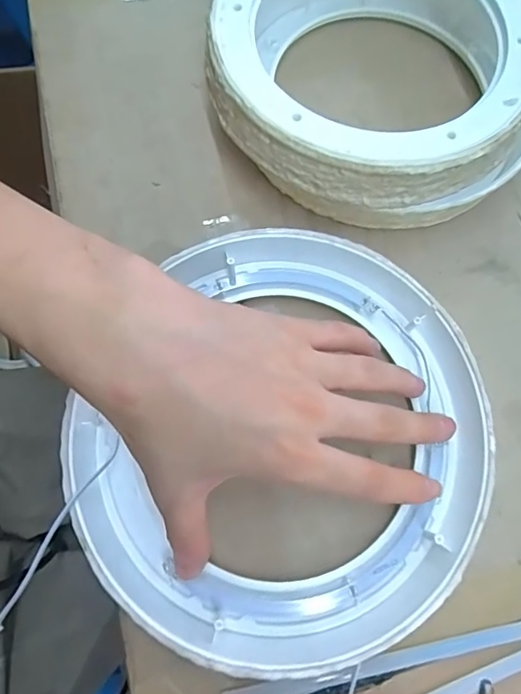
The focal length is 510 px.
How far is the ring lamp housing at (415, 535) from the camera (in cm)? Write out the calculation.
Endpoints: (279, 227), (279, 679)
Physical size ≈ 24.3 cm
Size in pixels = 679 - 227 = 452 px
Distance from the camera = focal length × physical size / size in pixels = 510 × 24.3 / 452 = 27.4 cm
